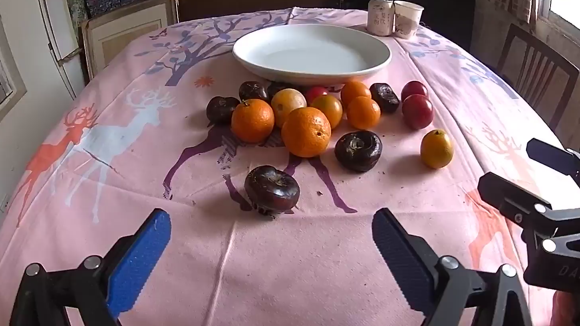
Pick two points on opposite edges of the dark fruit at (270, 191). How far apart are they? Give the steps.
Physical span ≈ 4.2 cm
Edges: (245, 179), (296, 204)
Apparent span = √((296 − 245)² + (204 − 179)²) = 57 px
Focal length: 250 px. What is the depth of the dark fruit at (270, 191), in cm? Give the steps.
Depth = focal length × physical span / apparent span = 250 × 4.2 / 57 = 18.4 cm
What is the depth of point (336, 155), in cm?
22.4
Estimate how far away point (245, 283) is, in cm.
14.6
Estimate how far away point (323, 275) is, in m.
0.144
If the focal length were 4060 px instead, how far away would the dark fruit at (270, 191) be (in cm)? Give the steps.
Depth = focal length × physical span / apparent span = 4060 × 4.2 / 57 = 299.2 cm
